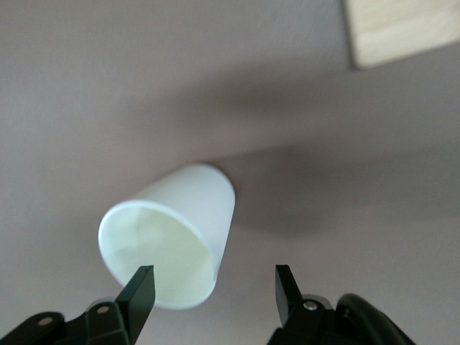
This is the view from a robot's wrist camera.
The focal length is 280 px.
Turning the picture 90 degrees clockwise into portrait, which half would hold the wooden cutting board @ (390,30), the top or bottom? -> bottom
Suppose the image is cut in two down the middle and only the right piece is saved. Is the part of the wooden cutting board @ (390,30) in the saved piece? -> yes
